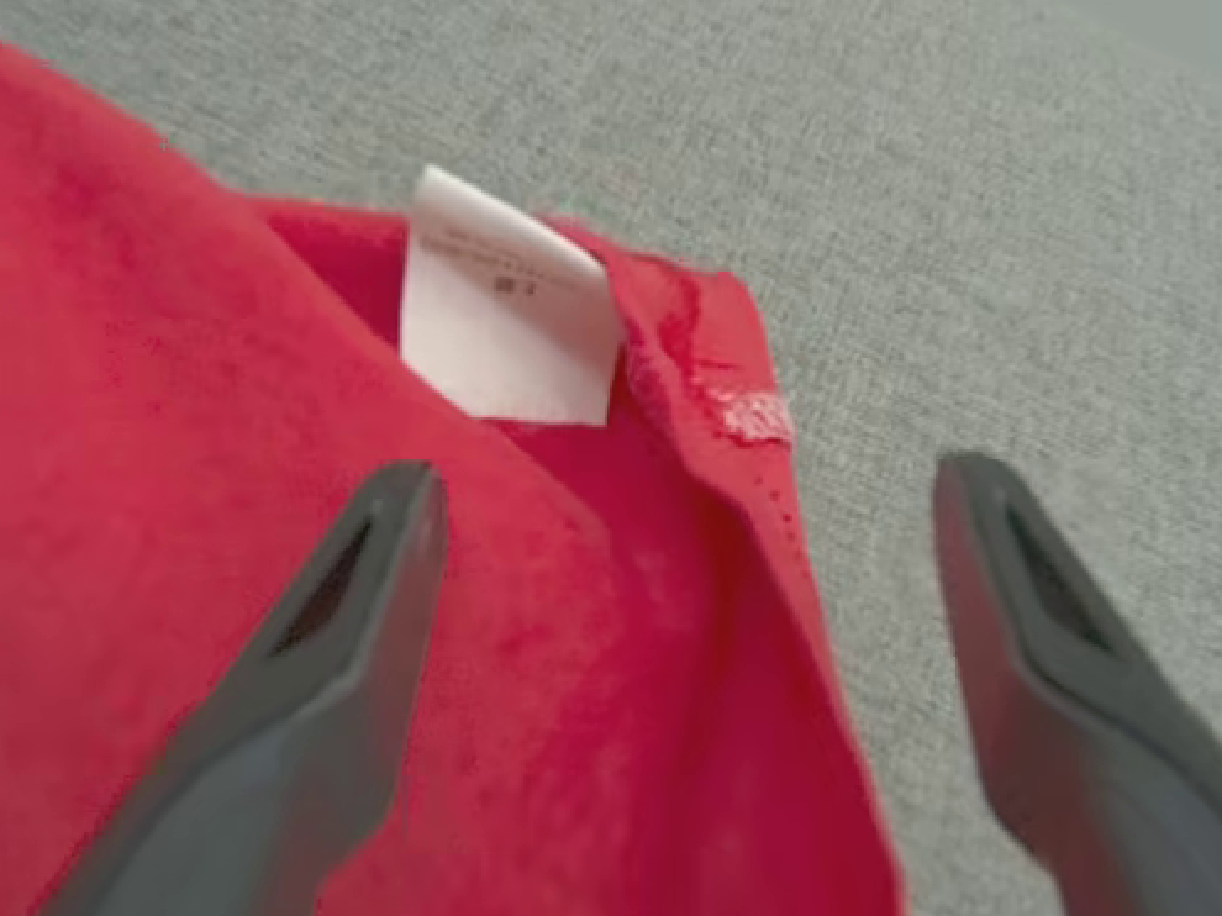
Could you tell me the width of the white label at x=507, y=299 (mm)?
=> Approximately 25 millimetres.
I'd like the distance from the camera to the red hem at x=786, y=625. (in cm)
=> Depth: 13.5 centimetres.
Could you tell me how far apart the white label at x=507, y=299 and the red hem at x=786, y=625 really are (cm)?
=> About 4.8 centimetres, straight-line.
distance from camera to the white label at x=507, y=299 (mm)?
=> 139 millimetres, roughly.
